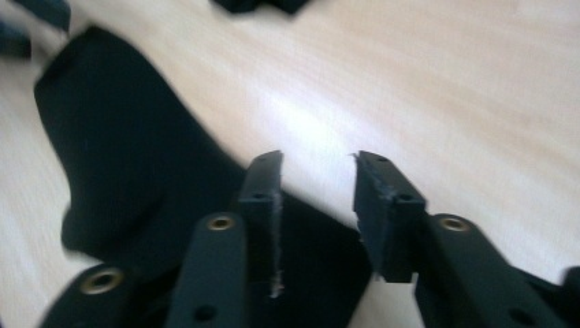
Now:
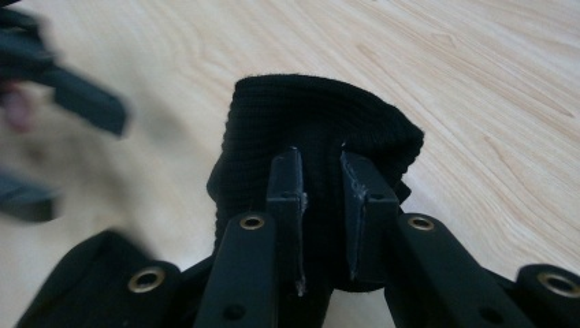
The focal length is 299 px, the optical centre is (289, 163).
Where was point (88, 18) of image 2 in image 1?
out of view
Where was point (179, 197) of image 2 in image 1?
[144, 23]
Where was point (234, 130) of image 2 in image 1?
out of view
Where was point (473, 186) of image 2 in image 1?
out of view
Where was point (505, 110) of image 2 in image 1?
out of view
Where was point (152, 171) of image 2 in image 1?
[122, 15]
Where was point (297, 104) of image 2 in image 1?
out of view
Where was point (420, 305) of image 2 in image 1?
on the gripper
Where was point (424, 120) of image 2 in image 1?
out of view
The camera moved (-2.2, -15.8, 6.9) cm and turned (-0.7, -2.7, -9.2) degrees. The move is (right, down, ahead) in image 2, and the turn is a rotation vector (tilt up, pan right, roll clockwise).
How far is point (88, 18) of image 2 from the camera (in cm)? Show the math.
In image 1: out of view, so can't triangulate
Depth ~ 27.9 cm
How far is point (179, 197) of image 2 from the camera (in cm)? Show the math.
In image 1: (144, 23)
Lens distortion: small
Corrected for the turn = (144, 23) rotated by (0.7, 2.7, 9.2) degrees = (184, 1)
Disparity in y = 1 - 197 = -196 px
Pixels from centre = 1 - 163 = -162 px
Depth = (focal length * move down - pixels from centre * move ahead) / disparity = (299 * (-15.8) - (-162) * 6.9) / (-196) = (-4724.2 - (-1117.8)) / (-196) = -3606.4 / (-196) = 18.4 cm
